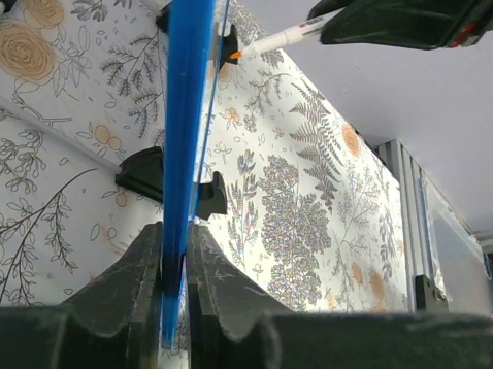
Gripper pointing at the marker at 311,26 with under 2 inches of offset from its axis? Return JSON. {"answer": false}
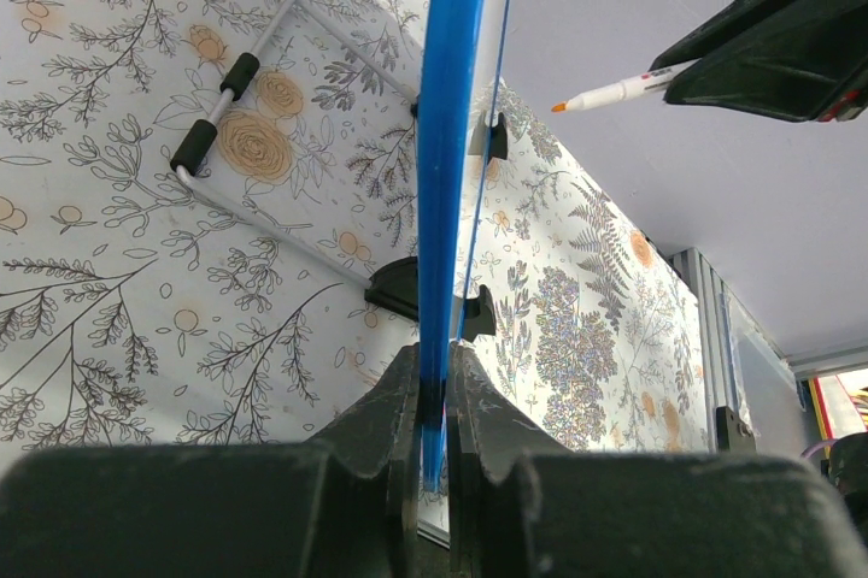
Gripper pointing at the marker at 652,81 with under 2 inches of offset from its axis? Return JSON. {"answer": false}
